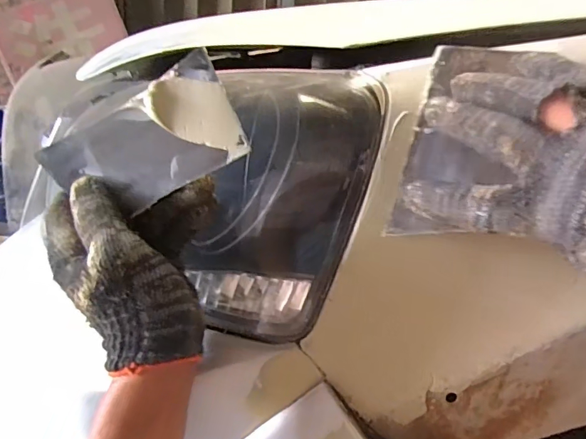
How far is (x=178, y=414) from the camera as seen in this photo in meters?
0.259

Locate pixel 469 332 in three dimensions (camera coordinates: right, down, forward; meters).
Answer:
(0.117, 0.075, 0.290)

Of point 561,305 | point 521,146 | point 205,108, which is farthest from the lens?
point 561,305

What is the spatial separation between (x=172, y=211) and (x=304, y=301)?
10.9 cm

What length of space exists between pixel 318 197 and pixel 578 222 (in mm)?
205

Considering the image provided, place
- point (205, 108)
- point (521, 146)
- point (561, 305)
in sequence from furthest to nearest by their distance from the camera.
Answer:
point (561, 305)
point (205, 108)
point (521, 146)

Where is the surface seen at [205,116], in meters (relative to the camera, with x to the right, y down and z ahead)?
(-0.053, -0.062, 0.261)

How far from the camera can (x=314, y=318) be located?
0.299m

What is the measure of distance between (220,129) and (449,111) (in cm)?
13.4

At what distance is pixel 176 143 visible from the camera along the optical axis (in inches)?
10.45

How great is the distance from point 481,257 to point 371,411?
0.127m

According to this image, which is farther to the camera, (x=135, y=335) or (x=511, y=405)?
(x=511, y=405)

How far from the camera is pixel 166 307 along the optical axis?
0.248m

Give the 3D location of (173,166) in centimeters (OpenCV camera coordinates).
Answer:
(-7.4, -3.3, 26.8)

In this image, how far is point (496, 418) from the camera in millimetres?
302

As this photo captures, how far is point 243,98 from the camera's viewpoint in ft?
1.018

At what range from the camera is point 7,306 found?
21.36 inches

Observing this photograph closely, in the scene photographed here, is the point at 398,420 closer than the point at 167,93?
No

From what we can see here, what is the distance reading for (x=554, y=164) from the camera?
0.713 feet

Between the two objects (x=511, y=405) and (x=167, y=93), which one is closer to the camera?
(x=167, y=93)

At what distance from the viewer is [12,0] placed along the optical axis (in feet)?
5.733

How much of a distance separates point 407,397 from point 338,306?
7.6 centimetres

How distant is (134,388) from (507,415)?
9.74 inches
